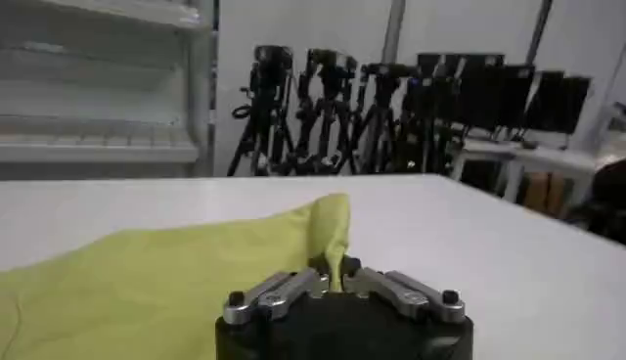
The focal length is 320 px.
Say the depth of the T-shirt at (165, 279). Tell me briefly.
Roughly 10.3 inches.

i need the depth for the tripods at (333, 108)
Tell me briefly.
It's 50.4 inches away.

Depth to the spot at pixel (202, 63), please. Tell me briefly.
The depth is 34.9 inches.

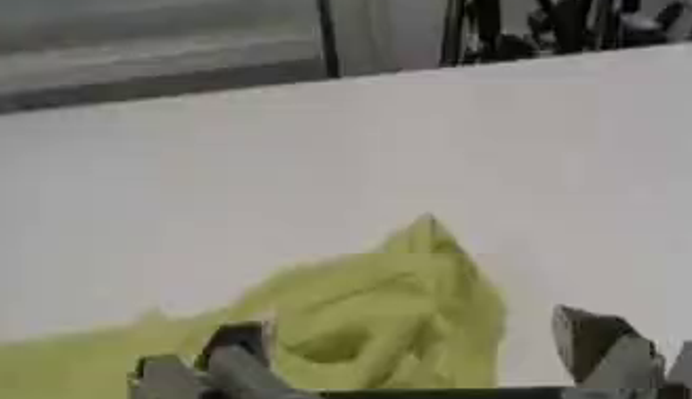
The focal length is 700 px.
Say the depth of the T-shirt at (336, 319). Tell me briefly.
Roughly 12.0 inches.

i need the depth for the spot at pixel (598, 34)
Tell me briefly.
It's 46.5 inches away.

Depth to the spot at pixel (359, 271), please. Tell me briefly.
The depth is 13.5 inches.

